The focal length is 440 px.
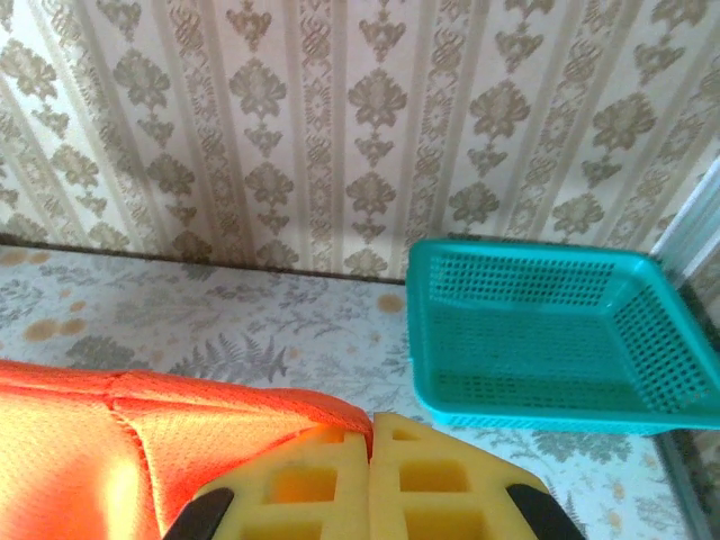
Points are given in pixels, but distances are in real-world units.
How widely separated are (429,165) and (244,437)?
1.686 ft

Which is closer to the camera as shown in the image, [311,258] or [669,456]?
[669,456]

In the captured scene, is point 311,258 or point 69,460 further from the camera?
point 311,258

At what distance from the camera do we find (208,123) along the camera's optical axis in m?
0.55

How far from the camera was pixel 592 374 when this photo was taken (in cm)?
59.5

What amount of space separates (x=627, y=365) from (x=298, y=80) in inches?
22.50

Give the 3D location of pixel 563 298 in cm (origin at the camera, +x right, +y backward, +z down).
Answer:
(30.4, -66.5, 4.4)

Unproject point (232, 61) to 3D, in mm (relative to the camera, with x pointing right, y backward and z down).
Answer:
(-148, -493, -235)

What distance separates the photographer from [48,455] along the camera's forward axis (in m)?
0.09

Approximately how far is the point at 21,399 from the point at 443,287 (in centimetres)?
60.3

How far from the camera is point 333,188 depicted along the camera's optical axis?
1.978ft

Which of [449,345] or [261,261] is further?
[261,261]

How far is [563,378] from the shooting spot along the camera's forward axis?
590mm

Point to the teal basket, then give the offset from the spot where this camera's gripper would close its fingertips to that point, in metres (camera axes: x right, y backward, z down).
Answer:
(540, 420), offset (0.183, -0.361, 0.121)

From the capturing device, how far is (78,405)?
8.7cm

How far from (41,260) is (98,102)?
317mm

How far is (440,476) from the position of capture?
71 mm

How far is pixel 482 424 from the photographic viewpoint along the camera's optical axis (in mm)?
524

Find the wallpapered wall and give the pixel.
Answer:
(282, 113)
